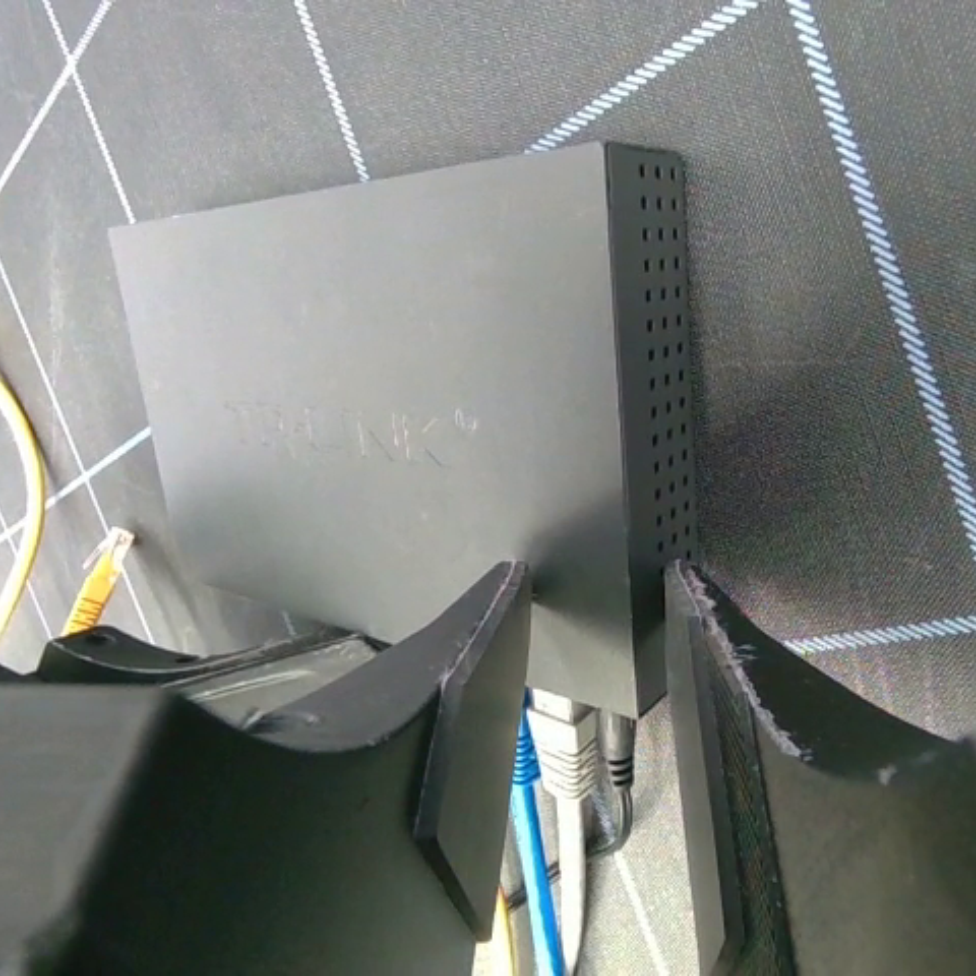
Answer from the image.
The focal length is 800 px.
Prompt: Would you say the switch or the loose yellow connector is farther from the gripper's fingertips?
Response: loose yellow connector

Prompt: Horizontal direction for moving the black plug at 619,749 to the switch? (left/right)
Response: left

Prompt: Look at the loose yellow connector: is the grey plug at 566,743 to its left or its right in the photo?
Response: right

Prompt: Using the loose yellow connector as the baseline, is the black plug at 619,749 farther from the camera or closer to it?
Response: closer

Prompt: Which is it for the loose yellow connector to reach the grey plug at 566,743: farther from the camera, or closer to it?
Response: closer

